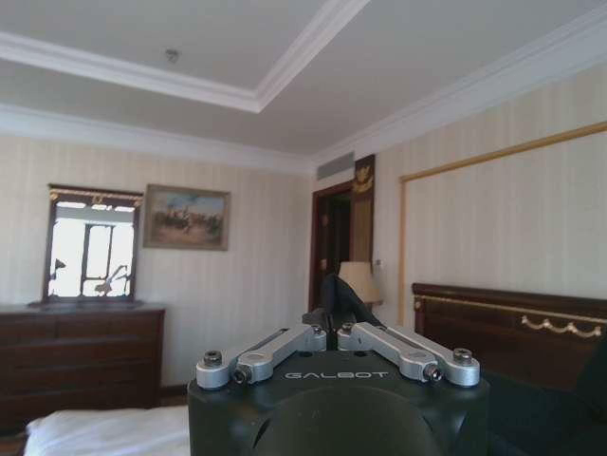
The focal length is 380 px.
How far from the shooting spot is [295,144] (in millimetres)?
3822

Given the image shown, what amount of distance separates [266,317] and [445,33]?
302.2 cm

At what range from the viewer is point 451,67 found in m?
2.238

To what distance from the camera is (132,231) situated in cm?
338.6

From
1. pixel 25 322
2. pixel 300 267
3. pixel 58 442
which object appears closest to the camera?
pixel 58 442

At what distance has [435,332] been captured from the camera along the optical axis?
95.10 inches

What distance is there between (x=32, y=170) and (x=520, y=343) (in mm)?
3753

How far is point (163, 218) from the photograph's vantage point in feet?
11.612

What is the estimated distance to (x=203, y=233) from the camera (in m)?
3.699

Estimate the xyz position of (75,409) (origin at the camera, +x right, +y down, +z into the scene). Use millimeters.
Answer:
(-1706, 1317, 2756)

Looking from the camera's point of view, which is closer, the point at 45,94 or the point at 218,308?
the point at 45,94

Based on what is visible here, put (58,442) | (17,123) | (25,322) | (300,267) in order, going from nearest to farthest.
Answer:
(58,442) → (25,322) → (17,123) → (300,267)

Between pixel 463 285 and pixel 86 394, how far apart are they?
280.7 cm

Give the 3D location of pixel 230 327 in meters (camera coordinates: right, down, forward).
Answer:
(-0.748, 0.956, 3.776)

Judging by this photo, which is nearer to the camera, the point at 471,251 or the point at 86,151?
the point at 471,251

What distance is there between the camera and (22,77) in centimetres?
250.5

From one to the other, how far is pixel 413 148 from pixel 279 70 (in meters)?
1.124

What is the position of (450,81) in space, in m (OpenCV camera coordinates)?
(0.942, -0.976, 2.400)

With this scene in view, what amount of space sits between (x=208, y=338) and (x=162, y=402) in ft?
2.215

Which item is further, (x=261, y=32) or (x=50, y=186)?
(x=50, y=186)

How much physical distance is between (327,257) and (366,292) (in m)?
1.259

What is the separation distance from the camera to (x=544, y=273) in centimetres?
186.1

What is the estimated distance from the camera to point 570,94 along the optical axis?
1811 millimetres
